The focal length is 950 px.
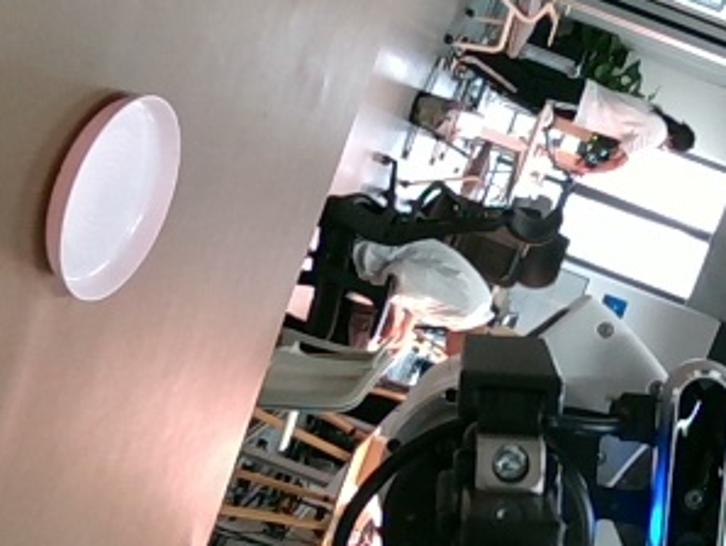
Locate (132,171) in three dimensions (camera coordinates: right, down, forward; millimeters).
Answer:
(-200, -88, 877)

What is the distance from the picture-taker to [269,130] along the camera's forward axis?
1.197 meters

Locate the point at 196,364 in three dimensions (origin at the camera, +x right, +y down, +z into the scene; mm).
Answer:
(-211, 119, 1251)

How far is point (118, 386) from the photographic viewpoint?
3.389 ft

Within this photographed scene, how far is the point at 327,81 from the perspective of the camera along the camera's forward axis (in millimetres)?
1357

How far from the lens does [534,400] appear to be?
0.329 meters

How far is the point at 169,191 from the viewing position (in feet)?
3.079

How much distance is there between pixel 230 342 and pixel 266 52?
44.1 cm

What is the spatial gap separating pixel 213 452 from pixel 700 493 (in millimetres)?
1203

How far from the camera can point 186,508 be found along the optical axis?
144.1 cm

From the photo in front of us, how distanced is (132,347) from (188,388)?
23.6 centimetres

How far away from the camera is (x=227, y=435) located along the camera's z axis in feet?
4.977

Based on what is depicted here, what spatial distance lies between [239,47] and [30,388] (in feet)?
1.317

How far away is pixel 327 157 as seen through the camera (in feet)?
4.905

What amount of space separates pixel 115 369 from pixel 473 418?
73.4cm

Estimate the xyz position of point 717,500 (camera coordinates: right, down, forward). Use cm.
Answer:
(13.3, 8.6, 33.7)

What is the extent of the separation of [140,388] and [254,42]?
1.319 ft

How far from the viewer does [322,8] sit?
1222 millimetres
